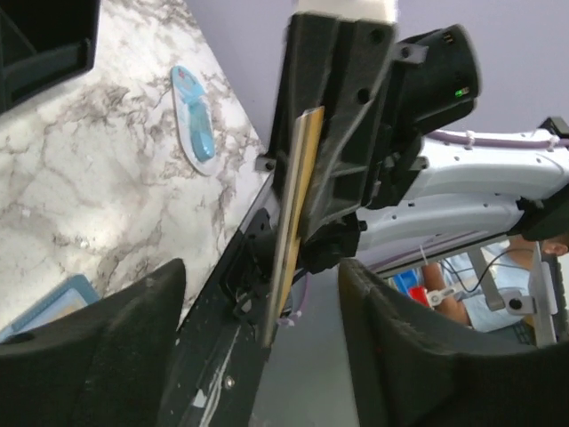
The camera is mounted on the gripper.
- nearest pick (pixel (58, 188), pixel (481, 113)): pixel (58, 188)
- 3D distance between pixel (481, 113) and pixel (343, 140): 58.6cm
- pixel (224, 385) depth: 36.7cm
- farther of pixel (343, 140) and pixel (550, 55): pixel (550, 55)
- range to pixel (388, 85): 22.6cm
- sensor-to-pixel (410, 408) distance: 7.5cm
- direct distance pixel (410, 408)–pixel (224, 385): 33.0cm
- estimated 3D distance, pixel (550, 55) to pixel (388, 85): 55.3cm
